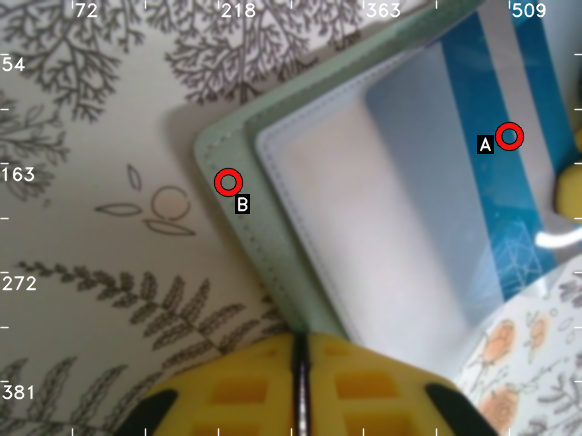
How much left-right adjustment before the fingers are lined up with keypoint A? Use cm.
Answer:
6 cm to the right
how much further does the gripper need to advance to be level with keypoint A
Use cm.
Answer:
about 4 cm
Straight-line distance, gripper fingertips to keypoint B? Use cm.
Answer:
about 5 cm
